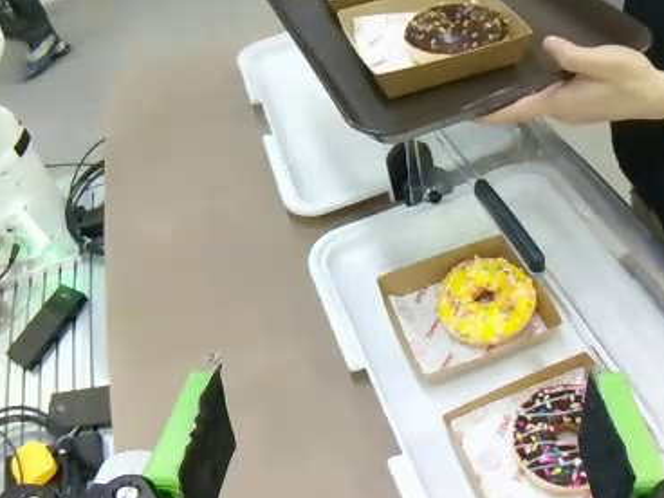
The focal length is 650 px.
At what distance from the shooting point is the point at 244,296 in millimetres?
721

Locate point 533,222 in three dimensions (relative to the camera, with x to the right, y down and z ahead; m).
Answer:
(0.217, -0.027, 0.681)

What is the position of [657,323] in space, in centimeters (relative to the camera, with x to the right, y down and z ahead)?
(30.4, 7.5, 55.9)

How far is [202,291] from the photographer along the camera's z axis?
0.74 meters

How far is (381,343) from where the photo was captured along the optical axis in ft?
2.05

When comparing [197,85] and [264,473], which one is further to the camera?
[197,85]

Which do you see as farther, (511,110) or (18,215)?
(18,215)

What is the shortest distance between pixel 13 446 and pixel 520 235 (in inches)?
28.90

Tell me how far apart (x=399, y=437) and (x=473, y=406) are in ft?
0.22

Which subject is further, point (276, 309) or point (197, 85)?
point (197, 85)

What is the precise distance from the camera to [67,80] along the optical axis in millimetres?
3050

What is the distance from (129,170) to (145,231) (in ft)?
0.49

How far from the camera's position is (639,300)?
581 millimetres

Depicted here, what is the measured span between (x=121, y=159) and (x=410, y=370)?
589mm

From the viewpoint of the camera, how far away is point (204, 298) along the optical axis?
2.404 feet

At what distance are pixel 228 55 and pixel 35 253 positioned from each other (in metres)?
0.48

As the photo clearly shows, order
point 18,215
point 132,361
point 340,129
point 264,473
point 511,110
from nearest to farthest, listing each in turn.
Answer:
point 511,110 → point 264,473 → point 132,361 → point 340,129 → point 18,215

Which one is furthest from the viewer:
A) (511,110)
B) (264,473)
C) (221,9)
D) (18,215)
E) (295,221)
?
(221,9)

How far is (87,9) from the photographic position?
370.7 centimetres

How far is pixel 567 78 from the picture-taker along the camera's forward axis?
1.609ft

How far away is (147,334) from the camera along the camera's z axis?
71.4 centimetres

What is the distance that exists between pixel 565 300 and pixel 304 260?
29.2 cm

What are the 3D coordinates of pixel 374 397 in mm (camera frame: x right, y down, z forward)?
(39, 140, 601)
